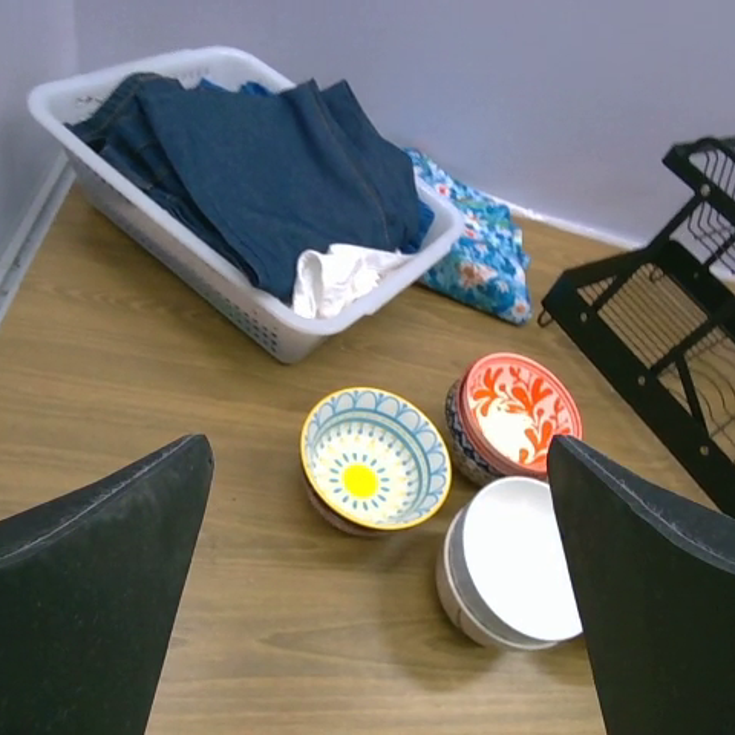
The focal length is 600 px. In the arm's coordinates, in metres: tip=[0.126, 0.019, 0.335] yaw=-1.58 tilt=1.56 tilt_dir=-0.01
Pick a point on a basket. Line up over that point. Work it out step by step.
Basket: pixel (288, 336)
Spot straight below the gripper: (223, 702)
Offset right in the image ≈ -0.003 m
Offset up in the image ≈ 0.265 m
Image right, in the arm's axes = (cos(yaw), sin(yaw)) = (cos(-1.58), sin(-1.58)) = (-0.009, -1.000)
Image up, in the arm's axes = (-sin(yaw), cos(yaw)) = (1.000, -0.009)
Move = offset right × image right + offset up × image up = -0.003 × (-0.009, -1.000) + 0.265 × (1.000, -0.009) = (0.265, 0.001) m
New position = tip + move = (0.126, 0.019) + (0.265, 0.001) = (0.391, 0.020) m
Distance to move = √(0.265² + 0.001²) = 0.265 m
Lined up to begin with (within 0.02 m)? 0.265 ≥ 0.02, so no
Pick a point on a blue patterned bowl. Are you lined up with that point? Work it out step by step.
Blue patterned bowl: pixel (374, 455)
Spot straight below the gripper: (223, 702)
Offset right in the image ≈ 0.087 m
Offset up in the image ≈ 0.189 m
Image right, in the arm's axes = (cos(yaw), sin(yaw)) = (cos(-1.58), sin(-1.58)) = (-0.009, -1.000)
Image up, in the arm's axes = (-sin(yaw), cos(yaw)) = (1.000, -0.009)
Move = offset right × image right + offset up × image up = 0.087 × (-0.009, -1.000) + 0.189 × (1.000, -0.009) = (0.188, -0.089) m
New position = tip + move = (0.126, 0.019) + (0.188, -0.089) = (0.314, -0.070) m
Distance to move = √(0.188² + (-0.089)²) = 0.208 m
Lined up (within 0.02 m)? 0.208 ≥ 0.02, so no
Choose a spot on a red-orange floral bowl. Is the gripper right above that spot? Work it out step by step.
Red-orange floral bowl: pixel (516, 405)
Spot straight below the gripper: (223, 702)
Offset right in the image ≈ 0.215 m
Offset up in the image ≈ 0.254 m
Image right, in the arm's axes = (cos(yaw), sin(yaw)) = (cos(-1.58), sin(-1.58)) = (-0.009, -1.000)
Image up, in the arm's axes = (-sin(yaw), cos(yaw)) = (1.000, -0.009)
Move = offset right × image right + offset up × image up = 0.215 × (-0.009, -1.000) + 0.254 × (1.000, -0.009) = (0.252, -0.217) m
New position = tip + move = (0.126, 0.019) + (0.252, -0.217) = (0.378, -0.198) m
Distance to move = √(0.252² + (-0.217)²) = 0.333 m
Lined up (within 0.02 m)? 0.333 ≥ 0.02, so no
